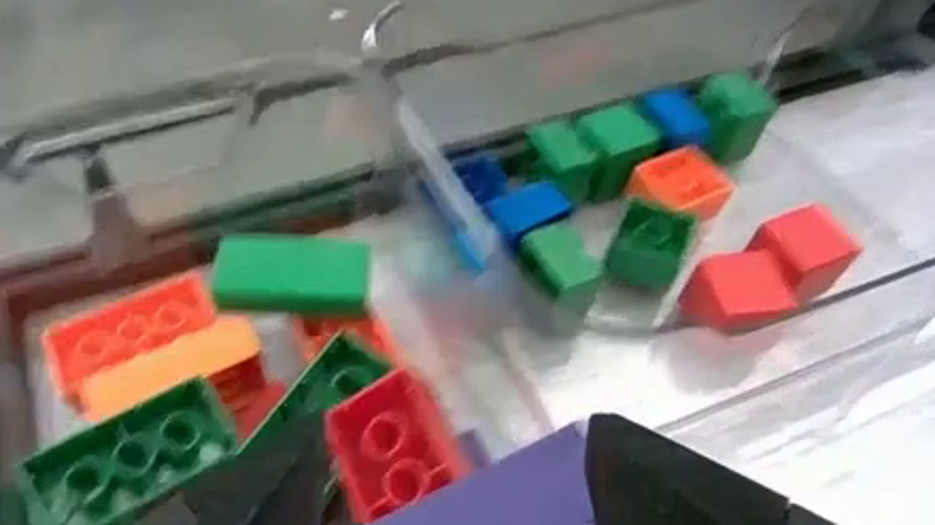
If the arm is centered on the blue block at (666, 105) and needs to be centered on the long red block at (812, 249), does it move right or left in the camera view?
right
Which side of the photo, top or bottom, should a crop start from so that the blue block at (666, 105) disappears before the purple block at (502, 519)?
top
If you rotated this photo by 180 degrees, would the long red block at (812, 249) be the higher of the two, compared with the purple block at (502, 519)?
no
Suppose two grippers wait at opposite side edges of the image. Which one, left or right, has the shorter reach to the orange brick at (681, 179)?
right
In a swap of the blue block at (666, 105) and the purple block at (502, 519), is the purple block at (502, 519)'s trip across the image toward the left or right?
right
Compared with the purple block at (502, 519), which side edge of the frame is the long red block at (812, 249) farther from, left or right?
left
